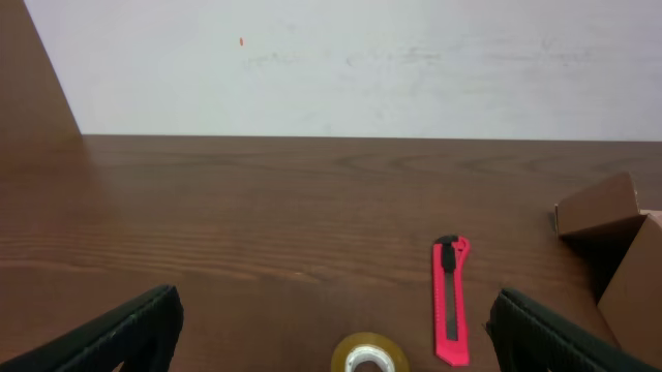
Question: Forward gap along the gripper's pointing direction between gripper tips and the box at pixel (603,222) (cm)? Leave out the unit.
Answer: 17.0

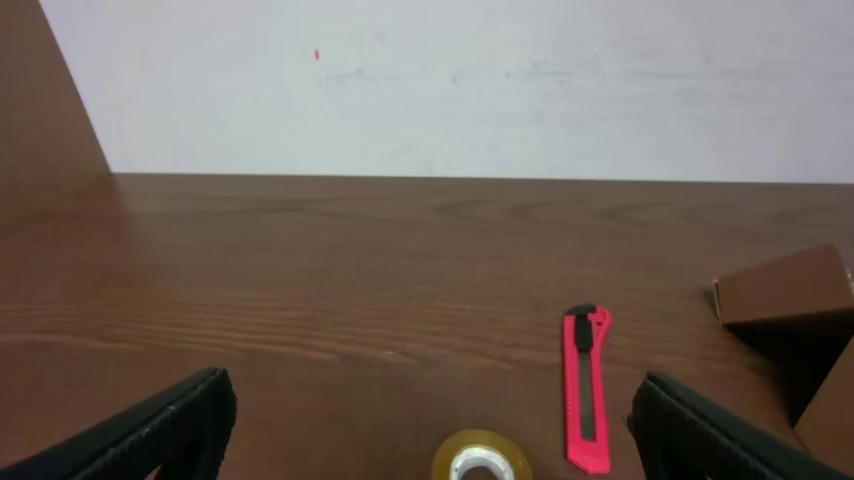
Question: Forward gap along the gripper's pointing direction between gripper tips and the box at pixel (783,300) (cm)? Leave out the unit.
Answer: 16.4

